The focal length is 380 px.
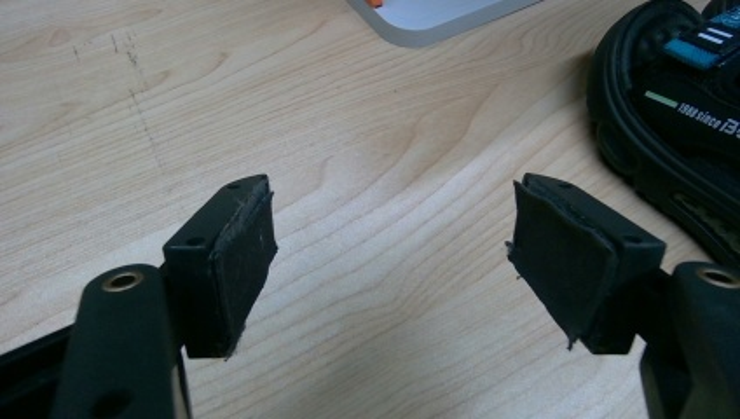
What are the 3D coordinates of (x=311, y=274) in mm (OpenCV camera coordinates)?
(-24, 27, 157)

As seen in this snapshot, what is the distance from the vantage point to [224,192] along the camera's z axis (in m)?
0.093

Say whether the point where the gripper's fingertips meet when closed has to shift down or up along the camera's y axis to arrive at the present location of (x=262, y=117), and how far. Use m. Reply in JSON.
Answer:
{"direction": "up", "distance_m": 0.043}

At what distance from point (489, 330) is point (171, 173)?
0.157m

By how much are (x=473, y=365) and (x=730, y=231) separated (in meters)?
0.124

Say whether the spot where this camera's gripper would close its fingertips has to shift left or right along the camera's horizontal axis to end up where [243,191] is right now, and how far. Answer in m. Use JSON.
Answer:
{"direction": "left", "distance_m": 0.036}

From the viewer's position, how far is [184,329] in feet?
0.246

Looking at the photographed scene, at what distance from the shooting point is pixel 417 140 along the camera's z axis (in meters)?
0.194

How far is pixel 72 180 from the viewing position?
0.174m

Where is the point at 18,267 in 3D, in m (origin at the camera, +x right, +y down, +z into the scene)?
(-0.143, 0.024, 0.153)

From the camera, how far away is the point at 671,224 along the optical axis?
17.6 cm

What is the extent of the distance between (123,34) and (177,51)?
38 millimetres

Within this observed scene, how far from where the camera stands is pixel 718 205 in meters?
0.156

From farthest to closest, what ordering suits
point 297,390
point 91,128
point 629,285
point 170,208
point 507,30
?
1. point 507,30
2. point 91,128
3. point 170,208
4. point 297,390
5. point 629,285

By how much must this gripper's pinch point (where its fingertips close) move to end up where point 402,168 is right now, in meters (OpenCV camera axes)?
(0.011, -0.015, 0.077)

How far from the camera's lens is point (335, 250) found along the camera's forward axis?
163mm

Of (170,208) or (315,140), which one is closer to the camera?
(170,208)

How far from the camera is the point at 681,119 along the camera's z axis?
15.7 centimetres

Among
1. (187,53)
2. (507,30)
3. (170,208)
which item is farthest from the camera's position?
(507,30)

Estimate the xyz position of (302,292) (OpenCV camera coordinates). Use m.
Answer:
(-0.027, 0.033, 0.153)

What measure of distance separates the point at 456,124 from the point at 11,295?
209 millimetres

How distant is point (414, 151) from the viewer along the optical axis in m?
0.190

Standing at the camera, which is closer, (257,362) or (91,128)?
(257,362)

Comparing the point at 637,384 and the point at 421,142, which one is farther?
the point at 421,142

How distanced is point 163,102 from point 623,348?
220mm

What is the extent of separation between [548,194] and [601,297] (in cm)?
2.8

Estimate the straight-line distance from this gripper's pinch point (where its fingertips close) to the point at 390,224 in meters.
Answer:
0.063
